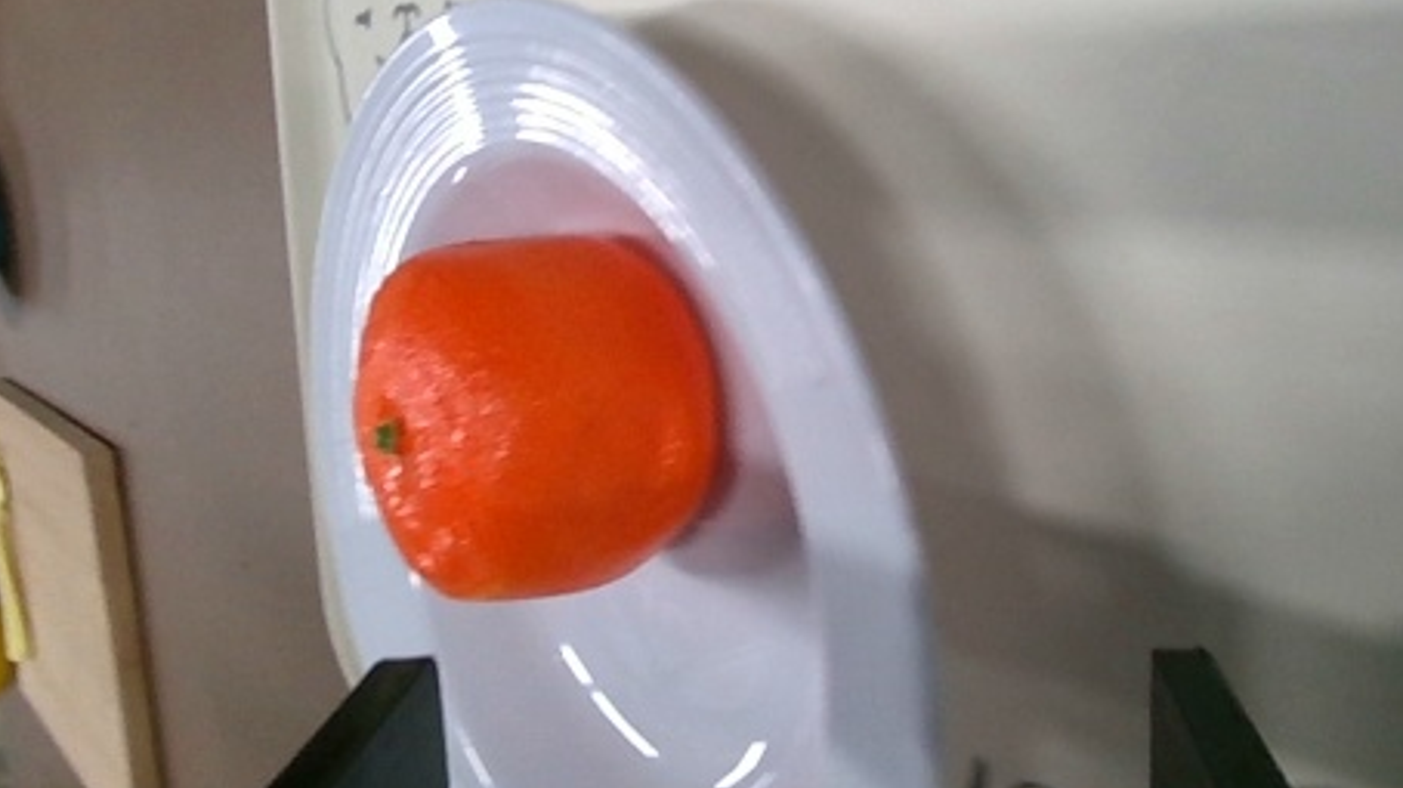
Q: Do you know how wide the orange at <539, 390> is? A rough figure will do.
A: 7 cm
